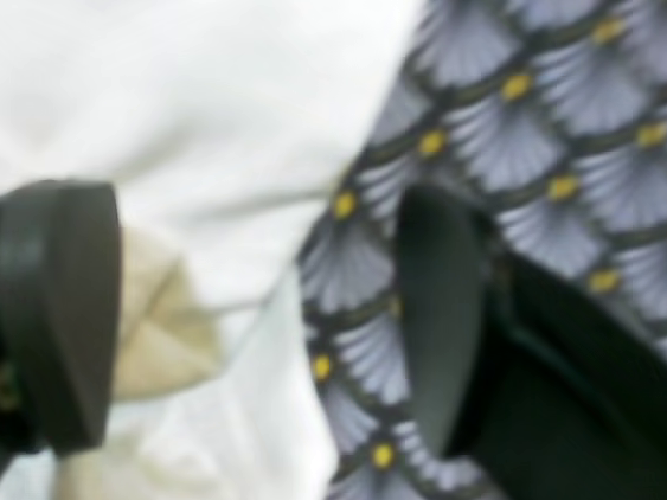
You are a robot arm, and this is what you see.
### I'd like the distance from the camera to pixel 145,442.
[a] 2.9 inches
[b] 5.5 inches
b

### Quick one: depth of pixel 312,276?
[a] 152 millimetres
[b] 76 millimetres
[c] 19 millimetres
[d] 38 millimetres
a

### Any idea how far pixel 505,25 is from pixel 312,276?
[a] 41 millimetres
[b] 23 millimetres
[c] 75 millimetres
c

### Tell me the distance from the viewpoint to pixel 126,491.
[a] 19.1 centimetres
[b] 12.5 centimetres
b

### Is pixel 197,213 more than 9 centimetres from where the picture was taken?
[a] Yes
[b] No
a

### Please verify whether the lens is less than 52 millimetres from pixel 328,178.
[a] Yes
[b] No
b

